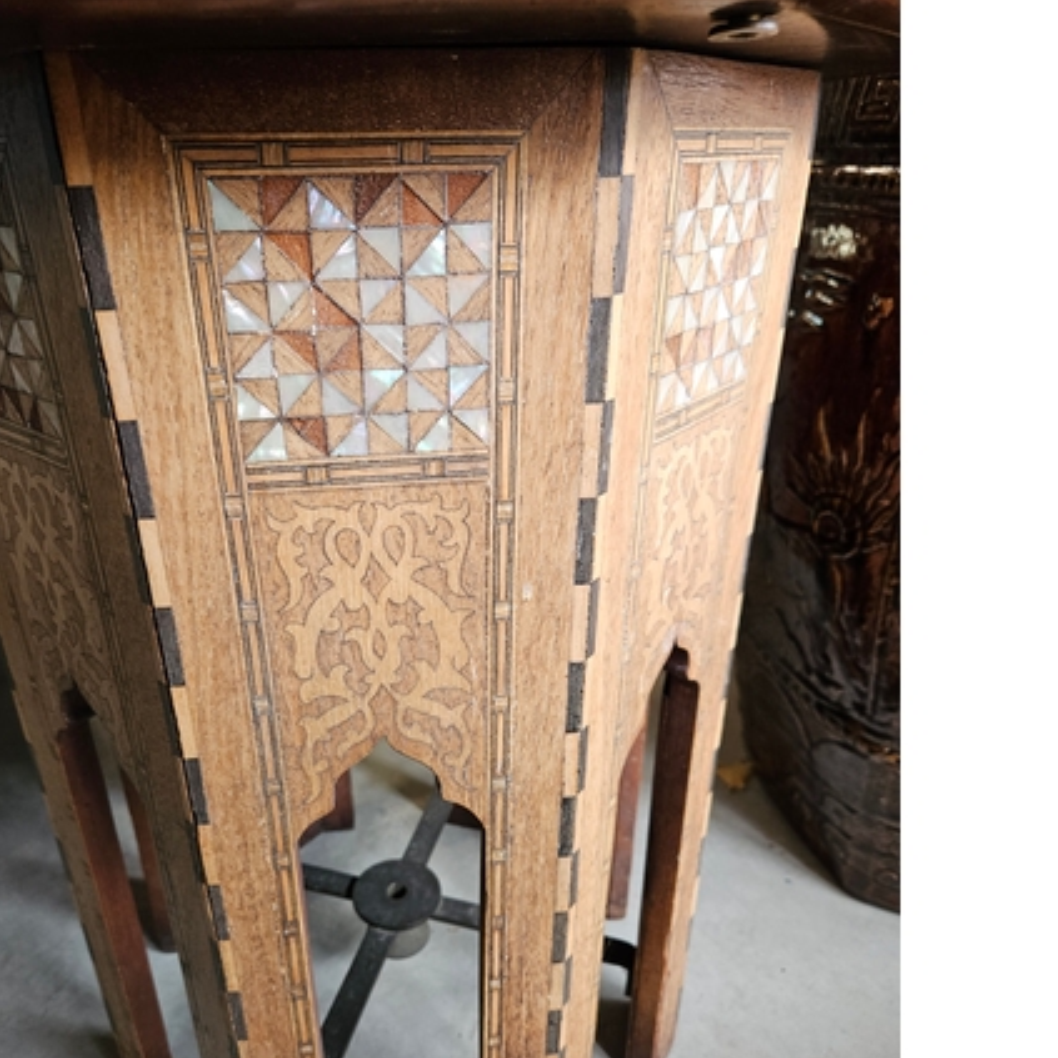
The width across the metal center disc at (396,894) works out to 6.2 cm.
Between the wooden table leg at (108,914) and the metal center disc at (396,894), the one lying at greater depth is the metal center disc.
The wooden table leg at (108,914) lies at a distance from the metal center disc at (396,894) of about 22.7 cm.
